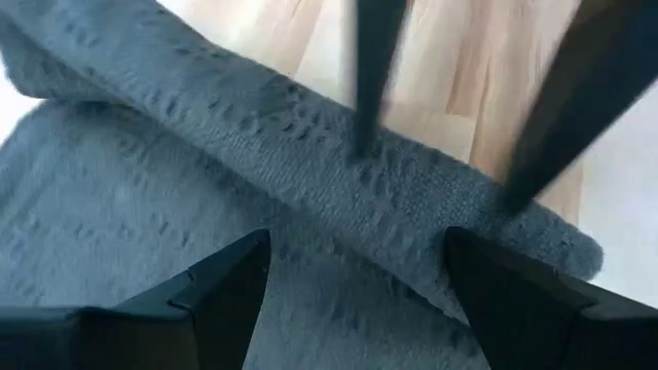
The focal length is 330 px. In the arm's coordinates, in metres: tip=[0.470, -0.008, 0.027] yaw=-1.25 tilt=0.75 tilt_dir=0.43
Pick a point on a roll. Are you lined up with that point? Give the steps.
Roll: pixel (411, 180)
Going straight down, the gripper lands at: (362, 246)
Gap right in the picture: about 0.017 m
Gap up in the picture: about 0.020 m
Picture right, in the arm's axes = (cos(yaw), sin(yaw)) = (cos(-1.25), sin(-1.25)) = (0.315, -0.949)
Picture up, in the arm's axes = (-sin(yaw), cos(yaw)) = (0.949, 0.315)
Move = gap right * picture right + gap up * picture up = 0.017 * (0.315, -0.949) + 0.020 * (0.949, 0.315) = (0.024, -0.010) m
Target = tip + move = (0.470, -0.008) + (0.024, -0.010) = (0.494, -0.018) m
Length of the move = sqrt(0.024^2 + (-0.010)^2) = 0.026 m
Lined up (within 0.02 m)? 0.026 >= 0.02, so no
